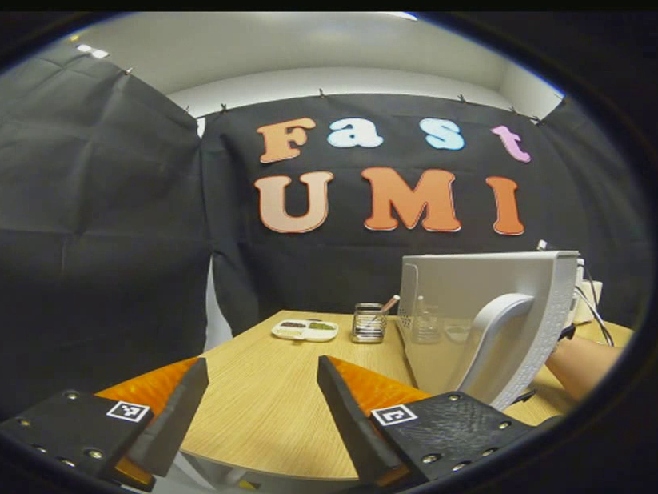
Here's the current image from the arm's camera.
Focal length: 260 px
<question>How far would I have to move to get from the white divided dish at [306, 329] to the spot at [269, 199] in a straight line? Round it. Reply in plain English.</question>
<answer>Straight-line distance, the white divided dish at [306, 329] to the spot at [269, 199]: 67 cm.</answer>
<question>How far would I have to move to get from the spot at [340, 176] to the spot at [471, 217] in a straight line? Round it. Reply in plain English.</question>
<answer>Straight-line distance, the spot at [340, 176] to the spot at [471, 217]: 56 cm.</answer>
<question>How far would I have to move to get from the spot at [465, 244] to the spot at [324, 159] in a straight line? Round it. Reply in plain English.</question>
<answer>Straight-line distance, the spot at [465, 244] to the spot at [324, 159]: 70 cm.</answer>
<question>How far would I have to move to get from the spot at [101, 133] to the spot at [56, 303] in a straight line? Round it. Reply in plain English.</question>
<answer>Straight-line distance, the spot at [101, 133] to the spot at [56, 303]: 69 cm.</answer>
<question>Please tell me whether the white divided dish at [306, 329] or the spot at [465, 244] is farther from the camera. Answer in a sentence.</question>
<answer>When the white divided dish at [306, 329] and the spot at [465, 244] are compared by camera distance, the farther is the spot at [465, 244].</answer>
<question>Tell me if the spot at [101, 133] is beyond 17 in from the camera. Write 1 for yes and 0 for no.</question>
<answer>1</answer>
